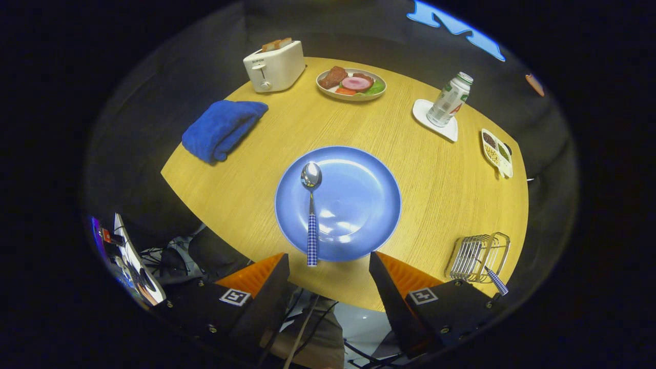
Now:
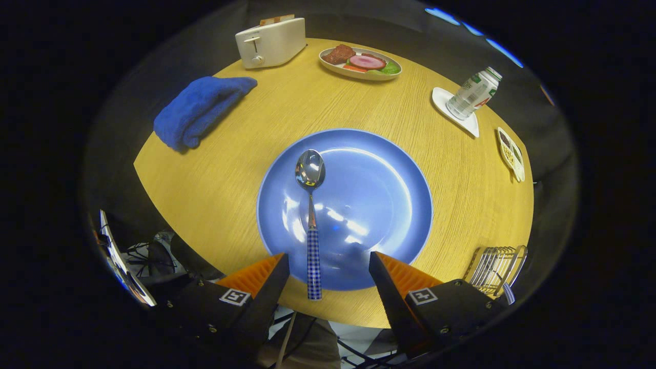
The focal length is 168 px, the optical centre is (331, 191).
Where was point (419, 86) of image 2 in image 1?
[403, 100]
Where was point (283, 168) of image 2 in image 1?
[292, 177]
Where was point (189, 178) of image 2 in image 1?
[219, 184]
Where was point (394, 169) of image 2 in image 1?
[373, 174]
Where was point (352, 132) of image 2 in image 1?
[342, 148]
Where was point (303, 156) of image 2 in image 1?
[305, 167]
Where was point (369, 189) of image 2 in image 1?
[354, 189]
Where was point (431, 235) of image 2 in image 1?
[404, 224]
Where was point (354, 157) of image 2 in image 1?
[343, 166]
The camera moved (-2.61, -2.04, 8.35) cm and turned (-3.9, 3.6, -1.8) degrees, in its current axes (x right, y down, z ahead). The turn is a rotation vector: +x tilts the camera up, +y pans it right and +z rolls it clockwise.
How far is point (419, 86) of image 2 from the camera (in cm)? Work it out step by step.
In image 1: (403, 100)
Lens distortion: too large to triangulate
Depth by eye ≈ 29.5 cm
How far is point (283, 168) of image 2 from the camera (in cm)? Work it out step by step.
In image 1: (292, 177)
Lens distortion: small
Without the rotation = (292, 177) rotated by (3.9, -3.6, 1.8) degrees = (281, 164)
Parallax in y = 164 − 168 = -4 px, too small to triangulate
Depth by eye ≈ 19.0 cm
